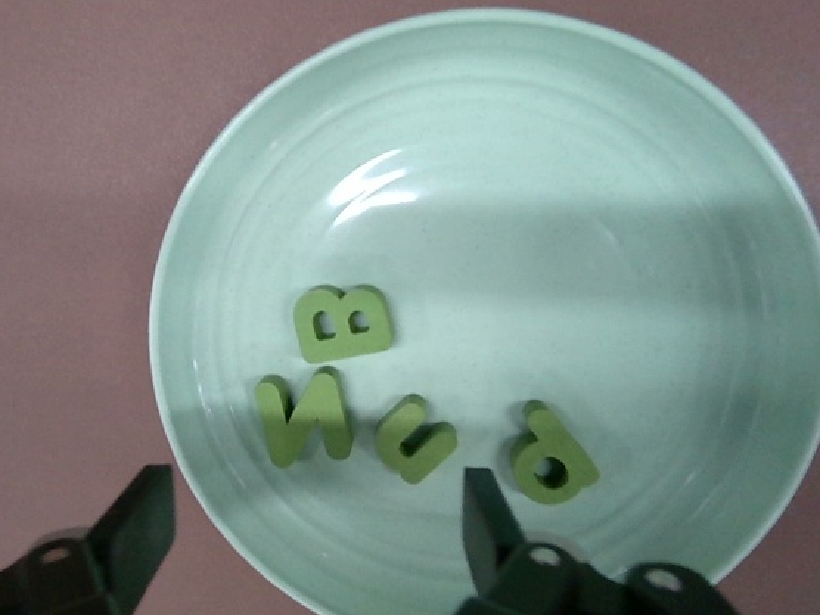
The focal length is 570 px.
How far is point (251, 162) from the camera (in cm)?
18.1
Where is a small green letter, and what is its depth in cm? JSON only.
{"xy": [339, 326], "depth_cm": 19.2}
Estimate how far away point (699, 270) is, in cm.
17.6
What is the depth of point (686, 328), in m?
0.180
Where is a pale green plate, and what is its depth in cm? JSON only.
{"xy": [586, 238], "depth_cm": 18.2}
